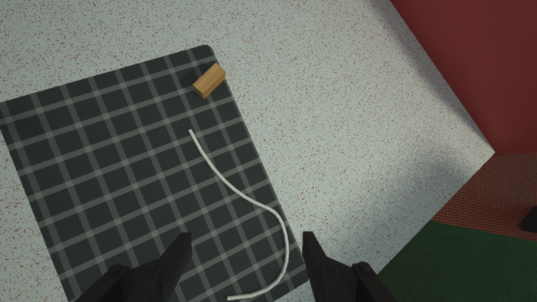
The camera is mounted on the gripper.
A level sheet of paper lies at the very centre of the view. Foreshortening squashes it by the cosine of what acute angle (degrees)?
14 degrees
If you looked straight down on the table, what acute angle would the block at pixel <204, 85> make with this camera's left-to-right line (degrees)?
50 degrees
